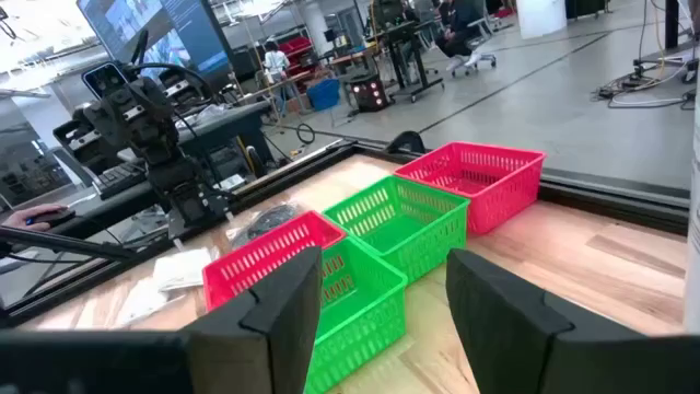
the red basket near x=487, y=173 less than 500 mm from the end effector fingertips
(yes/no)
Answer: Yes.
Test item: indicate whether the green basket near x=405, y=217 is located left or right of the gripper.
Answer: right
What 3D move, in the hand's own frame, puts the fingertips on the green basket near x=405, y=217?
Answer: Right: 61 mm / down: 135 mm / forward: 342 mm.
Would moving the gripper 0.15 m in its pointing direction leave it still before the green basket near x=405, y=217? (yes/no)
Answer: Yes.
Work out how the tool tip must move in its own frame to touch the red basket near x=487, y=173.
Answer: Right: 168 mm / down: 78 mm / forward: 355 mm.
